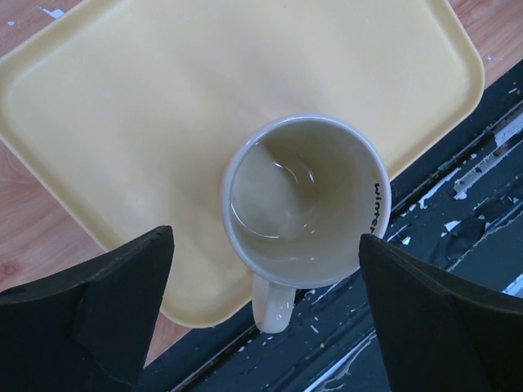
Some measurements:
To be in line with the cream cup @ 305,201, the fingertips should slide 2.8 centimetres right.
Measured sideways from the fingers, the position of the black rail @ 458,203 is 16.1 centimetres right.
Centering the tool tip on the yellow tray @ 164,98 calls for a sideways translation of 7.2 centimetres left.
